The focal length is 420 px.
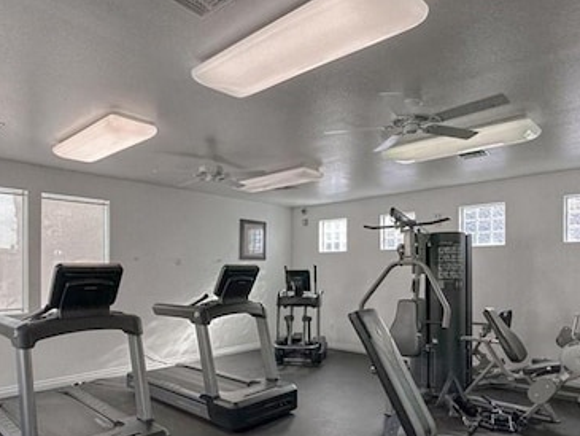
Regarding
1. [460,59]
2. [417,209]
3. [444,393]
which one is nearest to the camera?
[460,59]

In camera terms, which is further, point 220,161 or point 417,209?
point 417,209

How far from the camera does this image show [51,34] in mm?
2048

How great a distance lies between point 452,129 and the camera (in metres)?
3.06

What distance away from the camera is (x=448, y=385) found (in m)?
4.44

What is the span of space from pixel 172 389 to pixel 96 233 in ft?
7.60

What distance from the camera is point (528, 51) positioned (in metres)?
2.44

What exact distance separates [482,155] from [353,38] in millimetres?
3119

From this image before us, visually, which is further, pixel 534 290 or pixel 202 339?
pixel 534 290

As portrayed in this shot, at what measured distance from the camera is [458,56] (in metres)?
2.46

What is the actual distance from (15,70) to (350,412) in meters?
3.96

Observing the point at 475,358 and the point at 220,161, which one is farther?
the point at 475,358

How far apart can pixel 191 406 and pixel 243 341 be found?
3209 millimetres

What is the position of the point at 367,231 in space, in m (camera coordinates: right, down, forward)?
(1.24, 0.25, 7.09)

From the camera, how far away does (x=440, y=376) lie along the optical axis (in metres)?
4.64

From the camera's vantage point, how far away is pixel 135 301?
544cm

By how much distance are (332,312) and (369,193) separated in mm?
2240

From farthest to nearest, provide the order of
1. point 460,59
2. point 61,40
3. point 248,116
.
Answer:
point 248,116 > point 460,59 > point 61,40

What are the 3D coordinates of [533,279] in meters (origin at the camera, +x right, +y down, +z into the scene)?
(3.01, 0.79, 5.57)

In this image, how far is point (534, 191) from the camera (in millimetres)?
5655

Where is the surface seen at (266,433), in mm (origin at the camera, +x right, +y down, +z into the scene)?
(-223, 1884, 3544)

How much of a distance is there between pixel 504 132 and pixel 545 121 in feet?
1.44

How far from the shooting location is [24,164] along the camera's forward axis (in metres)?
4.53
